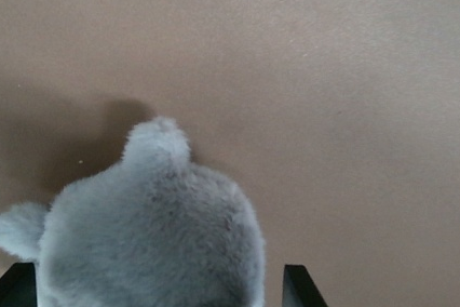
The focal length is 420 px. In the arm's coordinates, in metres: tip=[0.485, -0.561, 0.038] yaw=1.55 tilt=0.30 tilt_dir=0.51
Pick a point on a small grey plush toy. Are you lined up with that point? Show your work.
Small grey plush toy: pixel (147, 249)
Where the gripper would land: (159, 288)
Gap right in the image ≈ -0.004 m
Gap up in the image ≈ 0.026 m
Image right, in the arm's axes = (cos(yaw), sin(yaw)) = (cos(1.55), sin(1.55)) = (0.021, 1.000)
Image up, in the arm's axes = (-sin(yaw), cos(yaw)) = (-1.000, 0.021)
Move = gap right × image right + gap up × image up = -0.004 × (0.021, 1.000) + 0.026 × (-1.000, 0.021) = (-0.026, -0.003) m
New position = tip + move = (0.485, -0.561) + (-0.026, -0.003) = (0.459, -0.564) m
Length of the move = √((-0.026)² + (-0.003)²) = 0.026 m
Lined up (within 0.02 m)? 0.026 ≥ 0.02, so no
